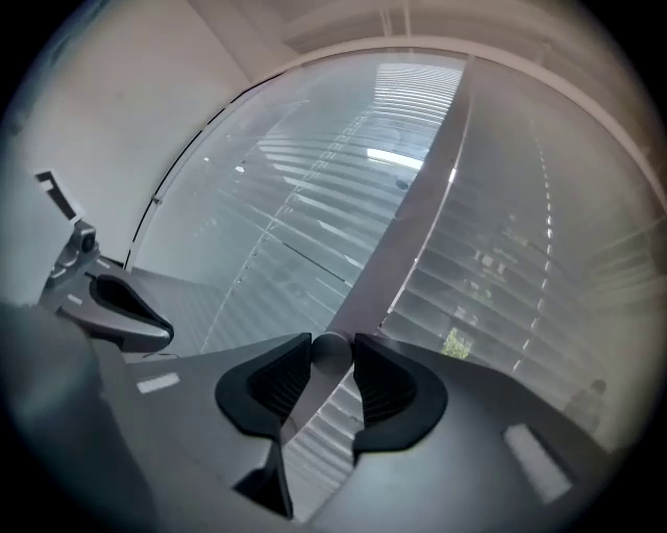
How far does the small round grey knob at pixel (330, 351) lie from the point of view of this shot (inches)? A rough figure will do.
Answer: The small round grey knob at pixel (330, 351) sits about 4 inches away.
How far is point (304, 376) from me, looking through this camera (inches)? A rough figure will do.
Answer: Point (304, 376) sits about 4 inches away.
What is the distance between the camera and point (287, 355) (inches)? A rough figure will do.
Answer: That's 3 inches.
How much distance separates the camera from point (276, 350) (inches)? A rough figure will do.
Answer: The camera is 3 inches from point (276, 350).
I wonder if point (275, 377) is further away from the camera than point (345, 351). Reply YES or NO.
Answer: NO
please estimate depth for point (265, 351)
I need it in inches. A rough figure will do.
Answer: Depth: 3 inches.
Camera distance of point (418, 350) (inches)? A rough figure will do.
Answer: Roughly 3 inches from the viewpoint.
